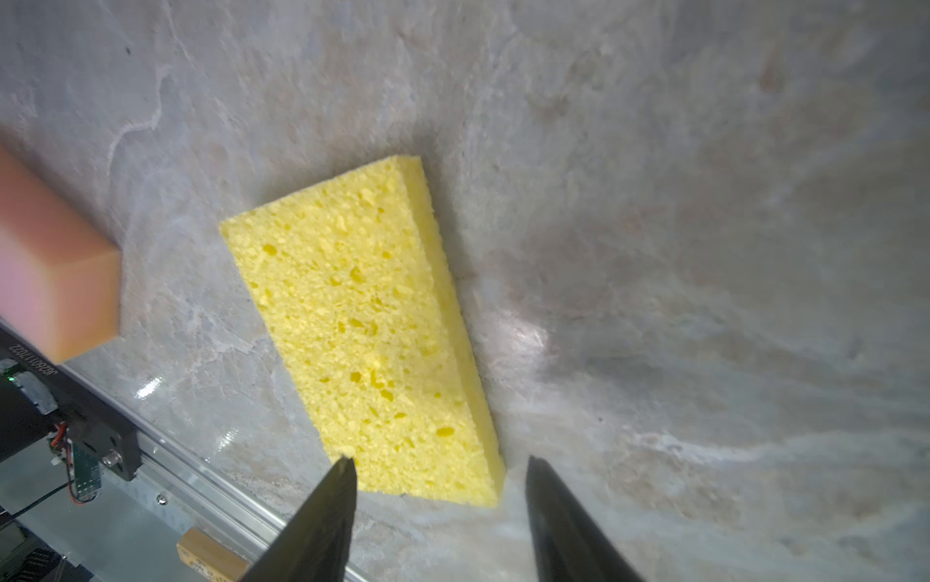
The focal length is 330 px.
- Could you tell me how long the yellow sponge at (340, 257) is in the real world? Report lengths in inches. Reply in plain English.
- Along its longest axis, the yellow sponge at (340, 257) measures 4.7 inches.
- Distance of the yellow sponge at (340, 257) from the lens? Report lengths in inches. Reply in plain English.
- The range from the camera to the yellow sponge at (340, 257) is 4.0 inches.
